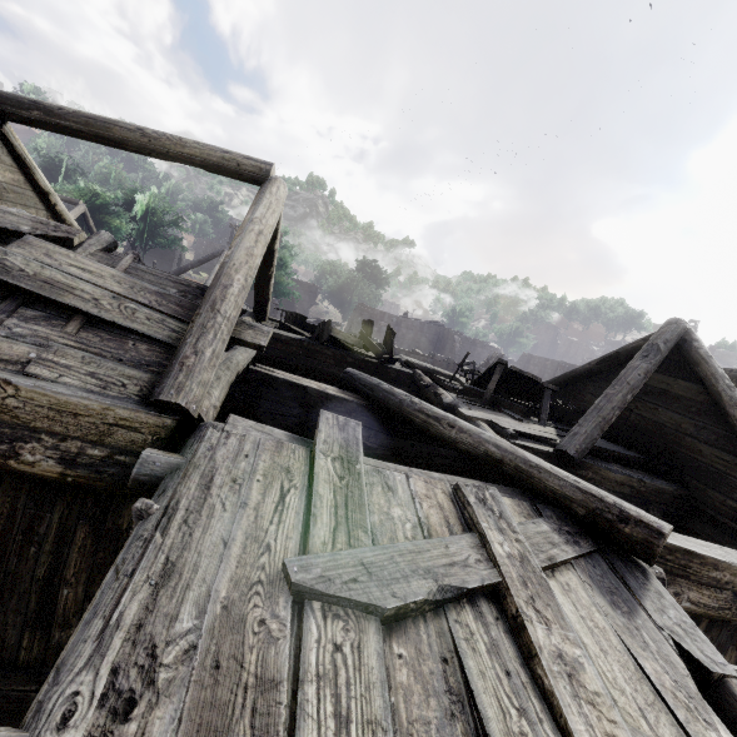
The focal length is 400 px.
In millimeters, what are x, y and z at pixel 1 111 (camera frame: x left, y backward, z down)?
(6054, -6495, -4220)

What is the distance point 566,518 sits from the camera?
439 cm

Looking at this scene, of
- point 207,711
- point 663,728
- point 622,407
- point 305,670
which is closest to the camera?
point 207,711

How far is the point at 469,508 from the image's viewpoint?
3771 mm

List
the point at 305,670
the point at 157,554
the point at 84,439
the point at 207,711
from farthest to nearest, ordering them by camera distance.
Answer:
the point at 84,439 → the point at 157,554 → the point at 305,670 → the point at 207,711

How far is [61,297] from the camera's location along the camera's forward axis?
407 cm

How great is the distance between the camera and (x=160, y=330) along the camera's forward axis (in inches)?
172

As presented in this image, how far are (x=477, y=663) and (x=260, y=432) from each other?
8.39 ft

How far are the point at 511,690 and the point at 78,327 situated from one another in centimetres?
478

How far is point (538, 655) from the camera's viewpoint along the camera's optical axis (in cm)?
255

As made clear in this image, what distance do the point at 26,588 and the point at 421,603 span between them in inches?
149

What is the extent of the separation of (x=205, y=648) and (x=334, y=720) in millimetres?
726

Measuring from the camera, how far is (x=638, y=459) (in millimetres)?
8196

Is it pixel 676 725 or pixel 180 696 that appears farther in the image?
pixel 676 725

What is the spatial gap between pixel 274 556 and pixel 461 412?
226 inches

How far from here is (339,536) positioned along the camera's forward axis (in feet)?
9.55

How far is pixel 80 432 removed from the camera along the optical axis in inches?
135

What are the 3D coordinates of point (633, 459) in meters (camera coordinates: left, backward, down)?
(-5.30, -8.17, 1.85)

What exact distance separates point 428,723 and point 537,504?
2821 mm

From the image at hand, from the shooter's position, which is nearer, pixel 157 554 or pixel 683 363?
pixel 157 554

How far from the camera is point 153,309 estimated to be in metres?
4.60

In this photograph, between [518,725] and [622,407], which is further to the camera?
[622,407]

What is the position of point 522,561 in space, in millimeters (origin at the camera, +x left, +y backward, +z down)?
(-1264, -3315, 1594)
